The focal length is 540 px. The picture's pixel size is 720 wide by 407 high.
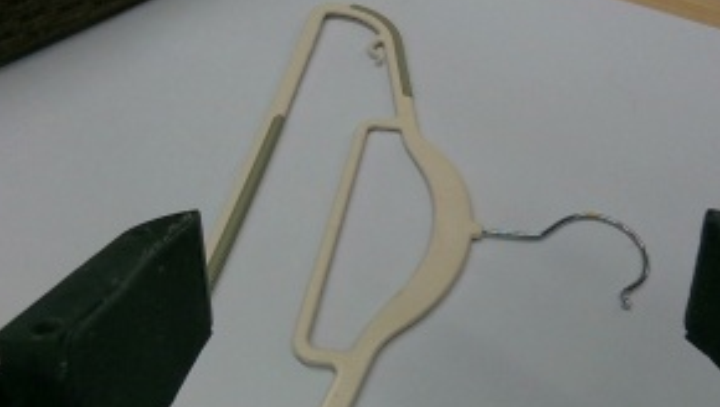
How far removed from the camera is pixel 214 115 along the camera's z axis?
1.119 feet

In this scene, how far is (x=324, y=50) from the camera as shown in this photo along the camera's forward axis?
1.251 feet

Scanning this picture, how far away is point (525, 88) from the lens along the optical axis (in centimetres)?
33.4

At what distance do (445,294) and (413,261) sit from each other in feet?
0.076

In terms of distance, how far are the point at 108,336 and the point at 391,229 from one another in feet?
0.671

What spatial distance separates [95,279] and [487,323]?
0.601 ft

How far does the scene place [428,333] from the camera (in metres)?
0.227

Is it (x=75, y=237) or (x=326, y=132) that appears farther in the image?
(x=326, y=132)

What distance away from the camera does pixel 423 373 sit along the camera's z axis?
0.706ft

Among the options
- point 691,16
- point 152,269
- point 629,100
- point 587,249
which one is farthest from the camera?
point 691,16

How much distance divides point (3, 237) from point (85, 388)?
268mm

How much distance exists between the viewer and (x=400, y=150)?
30.6cm

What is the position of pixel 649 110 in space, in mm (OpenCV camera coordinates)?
(173, -56, 309)

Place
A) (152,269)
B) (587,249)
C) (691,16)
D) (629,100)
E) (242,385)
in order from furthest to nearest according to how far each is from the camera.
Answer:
1. (691,16)
2. (629,100)
3. (587,249)
4. (242,385)
5. (152,269)

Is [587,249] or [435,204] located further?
[435,204]

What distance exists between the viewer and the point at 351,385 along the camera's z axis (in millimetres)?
213

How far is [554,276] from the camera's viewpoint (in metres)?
0.240

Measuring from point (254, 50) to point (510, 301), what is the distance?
25.7cm

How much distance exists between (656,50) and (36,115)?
1.340ft

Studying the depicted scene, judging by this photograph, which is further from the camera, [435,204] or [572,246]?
[435,204]

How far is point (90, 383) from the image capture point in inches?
2.55

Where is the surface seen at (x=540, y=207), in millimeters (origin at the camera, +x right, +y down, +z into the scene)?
(92, 2, 268)

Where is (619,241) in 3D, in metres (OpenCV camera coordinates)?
(0.124, 0.018, 0.249)
